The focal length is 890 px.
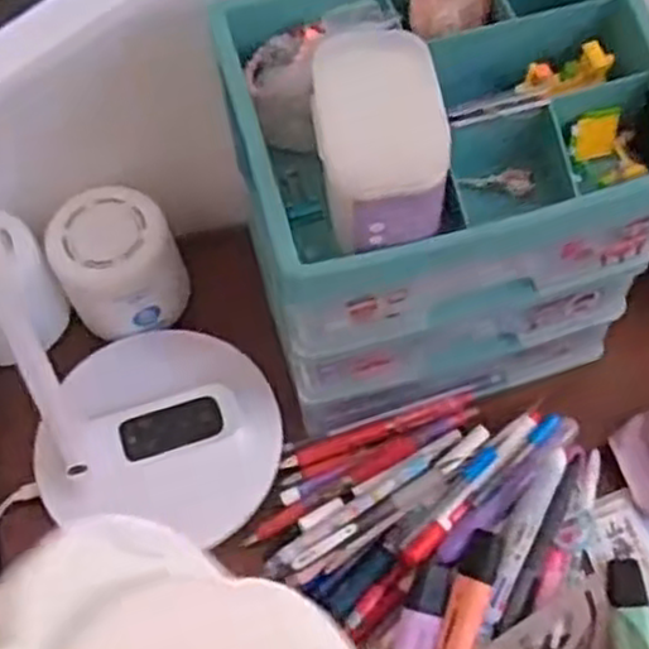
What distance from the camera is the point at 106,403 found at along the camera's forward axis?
2.030 feet

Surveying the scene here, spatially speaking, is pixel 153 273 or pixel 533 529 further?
pixel 153 273

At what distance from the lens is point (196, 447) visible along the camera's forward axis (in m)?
0.620

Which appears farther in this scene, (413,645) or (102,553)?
(413,645)

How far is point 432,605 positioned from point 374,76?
32.6 cm

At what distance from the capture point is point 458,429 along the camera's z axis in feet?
2.016

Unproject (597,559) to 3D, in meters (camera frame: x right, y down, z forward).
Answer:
(0.185, 0.159, 0.595)

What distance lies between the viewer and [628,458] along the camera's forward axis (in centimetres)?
61.4

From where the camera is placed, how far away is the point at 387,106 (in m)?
0.424

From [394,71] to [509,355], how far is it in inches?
9.75

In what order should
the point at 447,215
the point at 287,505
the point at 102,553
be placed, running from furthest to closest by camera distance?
the point at 287,505 → the point at 447,215 → the point at 102,553

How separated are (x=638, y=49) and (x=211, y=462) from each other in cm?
37.4

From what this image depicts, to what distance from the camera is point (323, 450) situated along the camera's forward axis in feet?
2.055

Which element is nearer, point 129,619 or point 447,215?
point 129,619

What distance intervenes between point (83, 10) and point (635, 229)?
33.4cm

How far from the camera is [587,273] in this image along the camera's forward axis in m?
0.536

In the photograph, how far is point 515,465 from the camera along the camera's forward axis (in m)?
0.610

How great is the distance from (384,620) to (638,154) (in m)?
0.328

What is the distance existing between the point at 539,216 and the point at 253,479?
26.9 centimetres

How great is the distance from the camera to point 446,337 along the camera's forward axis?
0.552 meters

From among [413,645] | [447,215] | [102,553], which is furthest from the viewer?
[413,645]

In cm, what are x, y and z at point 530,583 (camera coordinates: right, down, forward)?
(13.4, 16.8, 57.3)

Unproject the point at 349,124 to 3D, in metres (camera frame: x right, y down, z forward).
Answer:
(0.012, -0.096, 0.427)
